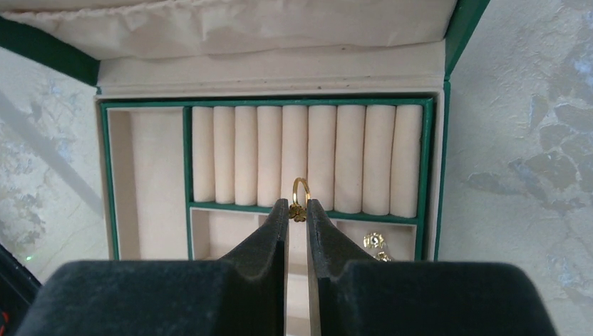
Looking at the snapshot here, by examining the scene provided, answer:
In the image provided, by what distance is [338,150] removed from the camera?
0.584 feet

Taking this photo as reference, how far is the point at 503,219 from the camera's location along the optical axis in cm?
20.8

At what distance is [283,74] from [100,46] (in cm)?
10.7

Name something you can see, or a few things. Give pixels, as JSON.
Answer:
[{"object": "gold ring", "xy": [300, 187]}, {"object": "tan ring rolls", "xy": [269, 155]}]

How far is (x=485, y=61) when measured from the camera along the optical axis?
0.654 feet

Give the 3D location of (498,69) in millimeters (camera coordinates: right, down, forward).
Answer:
(131, -64, 198)

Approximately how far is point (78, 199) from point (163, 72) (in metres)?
0.199

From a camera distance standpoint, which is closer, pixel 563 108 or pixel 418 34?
pixel 418 34

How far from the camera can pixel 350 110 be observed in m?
0.172

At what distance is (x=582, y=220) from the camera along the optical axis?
0.641ft

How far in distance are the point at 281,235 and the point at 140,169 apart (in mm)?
179

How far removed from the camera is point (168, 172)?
0.745 ft

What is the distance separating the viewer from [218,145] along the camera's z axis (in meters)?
0.198

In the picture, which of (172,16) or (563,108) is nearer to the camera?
(172,16)

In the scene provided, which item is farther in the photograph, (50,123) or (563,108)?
(50,123)

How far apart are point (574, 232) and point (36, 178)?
472mm

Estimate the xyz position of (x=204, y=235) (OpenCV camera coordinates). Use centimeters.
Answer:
(-6.4, 4.7, 21.6)

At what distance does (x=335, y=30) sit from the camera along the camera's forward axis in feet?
0.479
